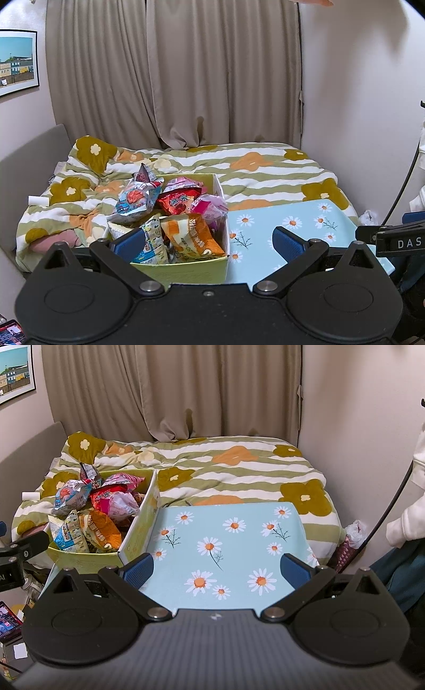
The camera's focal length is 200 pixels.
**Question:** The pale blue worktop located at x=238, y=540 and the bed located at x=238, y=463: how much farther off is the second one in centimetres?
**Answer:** 63.5 centimetres.

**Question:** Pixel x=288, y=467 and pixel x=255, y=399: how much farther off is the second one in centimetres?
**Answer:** 26.0 centimetres.

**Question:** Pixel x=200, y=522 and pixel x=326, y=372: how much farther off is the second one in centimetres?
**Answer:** 32.6 centimetres.

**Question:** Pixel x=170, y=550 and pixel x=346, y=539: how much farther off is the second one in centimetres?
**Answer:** 34.6 centimetres.

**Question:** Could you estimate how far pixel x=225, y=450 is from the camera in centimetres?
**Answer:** 123.6 centimetres.

